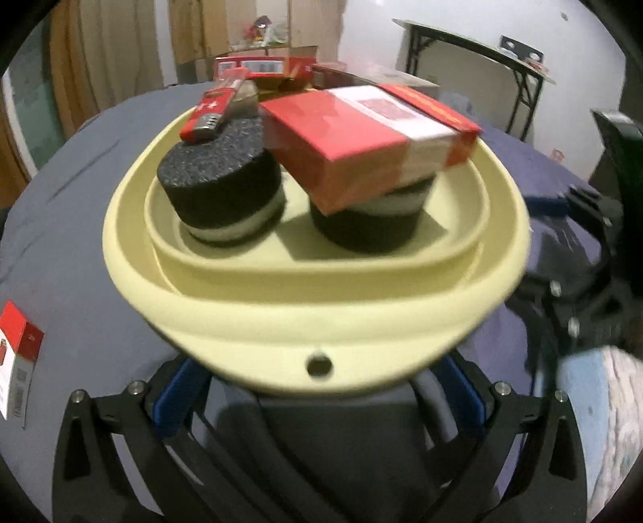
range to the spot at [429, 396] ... 9.4 centimeters
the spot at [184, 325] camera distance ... 7.0 centimeters
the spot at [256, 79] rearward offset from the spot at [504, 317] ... 4.4 centimeters
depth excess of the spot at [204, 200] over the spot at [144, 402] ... 3.9 centimeters
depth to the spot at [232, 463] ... 7.7 centimeters
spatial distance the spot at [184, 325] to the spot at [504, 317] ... 15.6 centimeters
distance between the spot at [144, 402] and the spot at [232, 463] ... 4.9 centimeters
